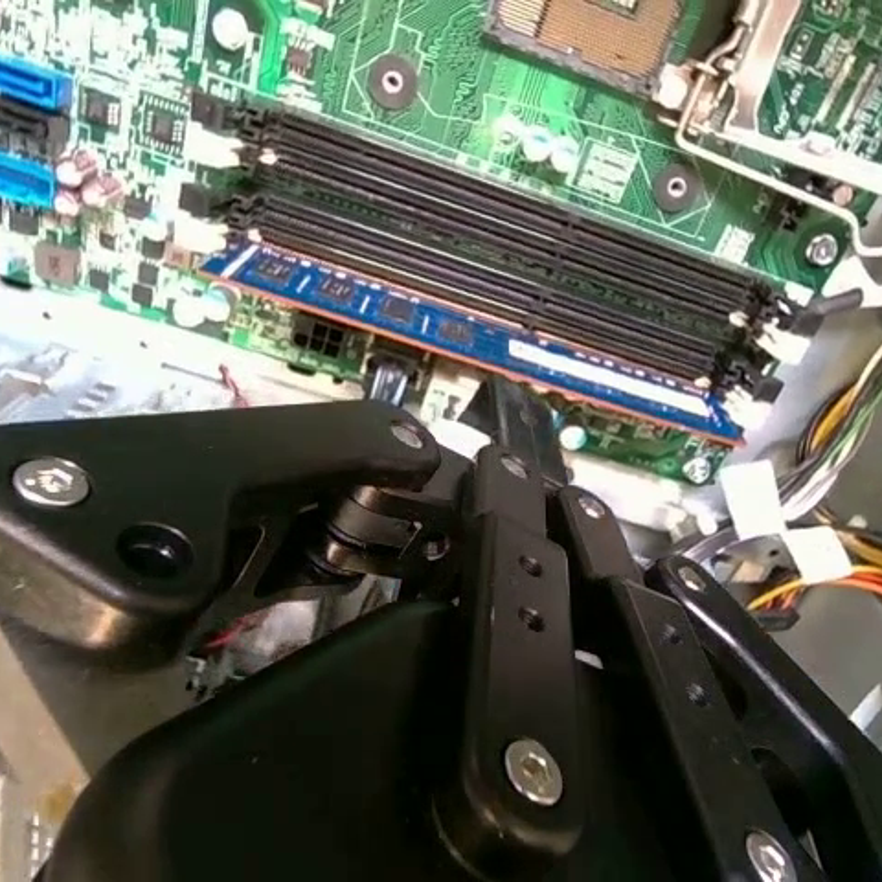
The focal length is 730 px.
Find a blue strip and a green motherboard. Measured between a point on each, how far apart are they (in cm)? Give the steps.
Blue strip: at (269, 271), depth ≈ 16.8 cm
Green motherboard: at (440, 81), depth ≈ 17.4 cm
Difference across the image ≈ 6.1 cm
Depth difference = 17.4 - 16.8 = 0.6 cm
Total distance = sqrt(difference across the image^2 + depth difference^2) = sqrt(6.1^2 + 0.6^2) = 6.1 cm
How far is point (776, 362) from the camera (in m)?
0.192
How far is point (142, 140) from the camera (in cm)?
18.1
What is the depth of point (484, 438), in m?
0.138
